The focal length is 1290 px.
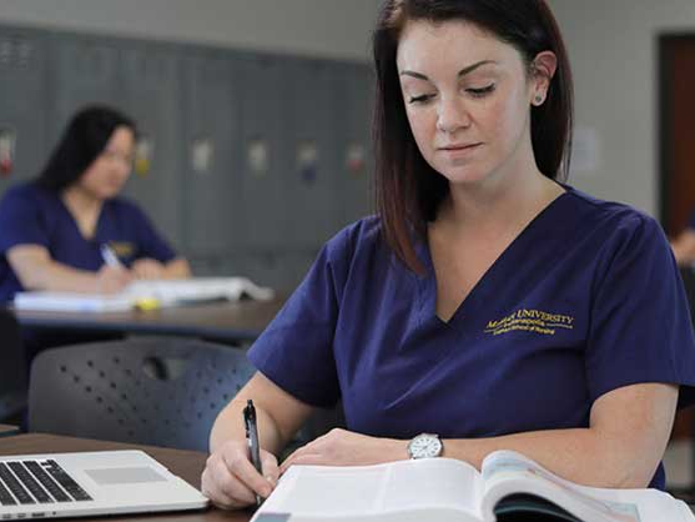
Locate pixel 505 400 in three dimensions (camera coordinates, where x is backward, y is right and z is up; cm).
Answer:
(-170, 21, -18)

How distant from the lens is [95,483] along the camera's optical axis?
162 centimetres

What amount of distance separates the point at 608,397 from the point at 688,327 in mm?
153

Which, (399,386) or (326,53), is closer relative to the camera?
(399,386)

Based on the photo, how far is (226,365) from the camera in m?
2.17

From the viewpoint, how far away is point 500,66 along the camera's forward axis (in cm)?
170

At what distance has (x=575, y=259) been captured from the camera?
5.71ft

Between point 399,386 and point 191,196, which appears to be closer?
point 399,386

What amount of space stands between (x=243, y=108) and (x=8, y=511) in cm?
501

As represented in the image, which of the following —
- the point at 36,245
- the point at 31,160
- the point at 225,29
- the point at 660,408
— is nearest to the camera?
the point at 660,408

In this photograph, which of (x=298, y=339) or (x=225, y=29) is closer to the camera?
(x=298, y=339)

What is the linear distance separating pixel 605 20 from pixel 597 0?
0.12 m

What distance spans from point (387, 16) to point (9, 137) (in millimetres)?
3786

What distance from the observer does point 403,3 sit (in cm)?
179

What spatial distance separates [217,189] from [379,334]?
14.8 feet

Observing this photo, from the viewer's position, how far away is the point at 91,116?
4410 millimetres

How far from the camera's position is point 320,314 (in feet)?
6.24

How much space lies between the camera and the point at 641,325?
1659 mm

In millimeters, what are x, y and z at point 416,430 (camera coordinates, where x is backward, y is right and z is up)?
(-1747, 93, -228)

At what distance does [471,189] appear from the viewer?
1846 mm

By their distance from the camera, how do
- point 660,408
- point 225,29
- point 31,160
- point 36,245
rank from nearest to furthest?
point 660,408
point 36,245
point 31,160
point 225,29

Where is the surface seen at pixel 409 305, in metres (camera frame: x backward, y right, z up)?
(-1.82, 0.09, -0.06)

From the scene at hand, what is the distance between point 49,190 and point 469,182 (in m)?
2.77
